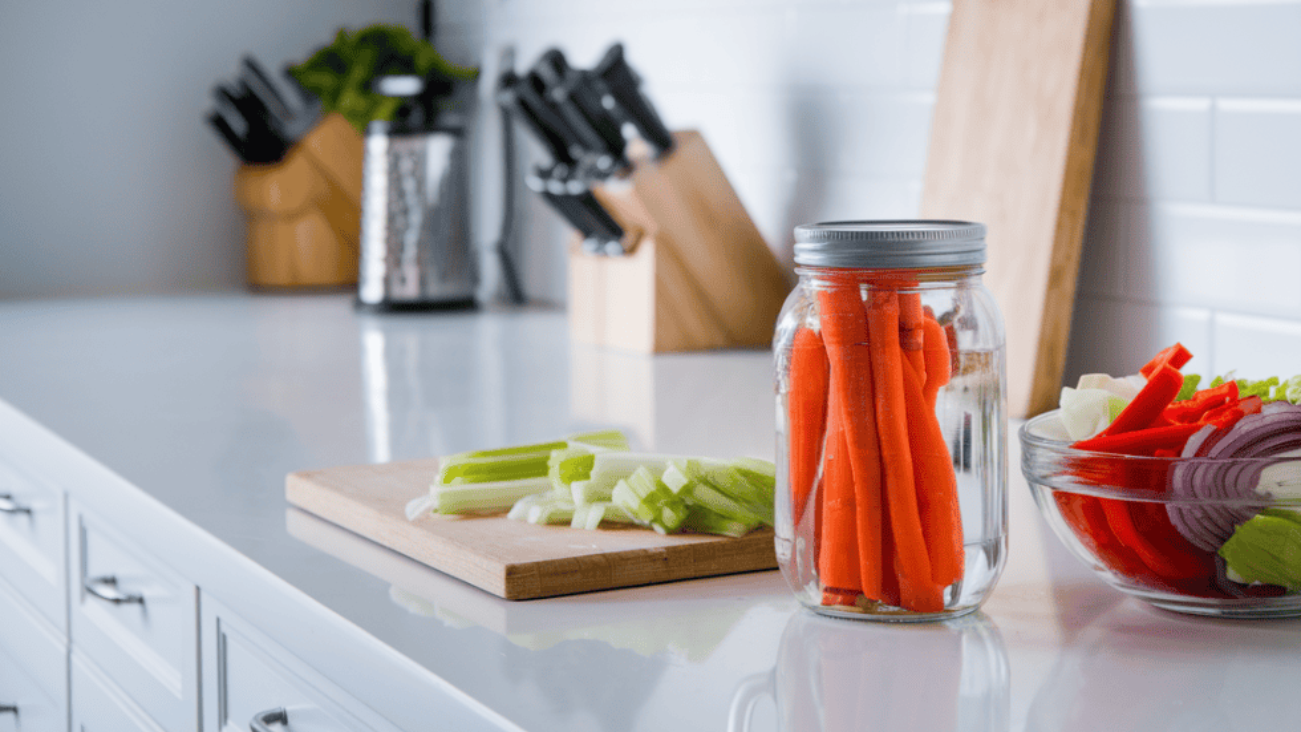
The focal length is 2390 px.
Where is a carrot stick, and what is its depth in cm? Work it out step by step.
Position in the image: (899, 457)
Edge pixels: (876, 288), (918, 610)
Apparent size = sqrt((918 - 876)^2 + (610 - 288)^2) = 325 px
Actual size ≈ 14.1 cm
Distance = focal length * actual size / apparent size = 2390 * 14.1 / 325 = 103.7 cm
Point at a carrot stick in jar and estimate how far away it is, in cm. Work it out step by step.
Position in the image: (858, 417)
Edge pixels: (838, 274), (876, 599)
Apparent size = sqrt((876 - 838)^2 + (599 - 274)^2) = 327 px
Actual size ≈ 14.2 cm
Distance = focal length * actual size / apparent size = 2390 * 14.2 / 327 = 103.8 cm
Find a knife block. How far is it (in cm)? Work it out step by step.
Position in the image: (677, 262)
Edge pixels: (628, 350), (724, 172)
Apparent size = sqrt((724 - 628)^2 + (350 - 172)^2) = 202 px
Actual size ≈ 17.3 cm
Distance = focal length * actual size / apparent size = 2390 * 17.3 / 202 = 204.7 cm
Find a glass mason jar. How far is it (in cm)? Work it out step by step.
Position in the image: (890, 421)
Edge pixels: (890, 221), (892, 619)
Apparent size = sqrt((892 - 890)^2 + (619 - 221)^2) = 398 px
Actual size ≈ 17.5 cm
Distance = focal length * actual size / apparent size = 2390 * 17.5 / 398 = 105.1 cm
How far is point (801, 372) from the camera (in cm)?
105.9
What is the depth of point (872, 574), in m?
1.047
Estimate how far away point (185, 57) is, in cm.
266.0
